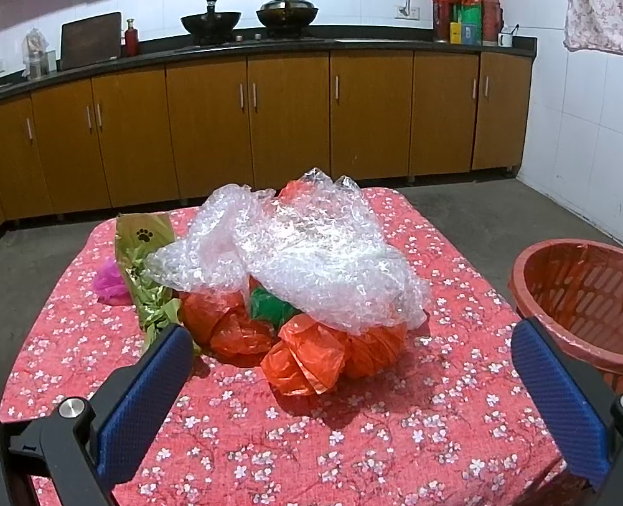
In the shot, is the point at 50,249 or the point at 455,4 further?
the point at 455,4

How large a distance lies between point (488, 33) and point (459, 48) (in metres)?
0.469

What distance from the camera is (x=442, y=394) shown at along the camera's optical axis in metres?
0.286

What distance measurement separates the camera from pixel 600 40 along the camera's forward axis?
115.4cm

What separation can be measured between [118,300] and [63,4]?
2.324m

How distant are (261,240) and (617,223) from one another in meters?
1.713

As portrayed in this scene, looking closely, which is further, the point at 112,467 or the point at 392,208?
the point at 392,208

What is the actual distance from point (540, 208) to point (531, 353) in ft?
6.364

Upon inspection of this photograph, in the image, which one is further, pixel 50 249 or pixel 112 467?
pixel 50 249

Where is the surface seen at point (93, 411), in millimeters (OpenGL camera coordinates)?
(-50, -37, -72)

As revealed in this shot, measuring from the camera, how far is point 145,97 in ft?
4.991

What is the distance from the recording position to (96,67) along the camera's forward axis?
1.408 meters

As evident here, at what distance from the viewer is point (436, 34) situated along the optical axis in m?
1.957

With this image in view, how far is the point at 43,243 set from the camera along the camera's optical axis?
159.4cm

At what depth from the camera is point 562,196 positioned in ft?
5.488

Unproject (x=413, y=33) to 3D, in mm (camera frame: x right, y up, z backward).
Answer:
(602, 1335, -2007)

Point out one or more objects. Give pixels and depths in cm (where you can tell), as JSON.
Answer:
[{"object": "table", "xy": [242, 482], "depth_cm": 23.1}, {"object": "red basket", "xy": [603, 301], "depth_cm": 46.9}, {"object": "green-gold wrapper", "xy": [149, 282], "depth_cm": 36.9}, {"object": "green scrap", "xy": [273, 304]}, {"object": "pink tuft", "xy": [111, 284], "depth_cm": 40.6}]

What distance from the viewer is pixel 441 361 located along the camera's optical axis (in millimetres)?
318
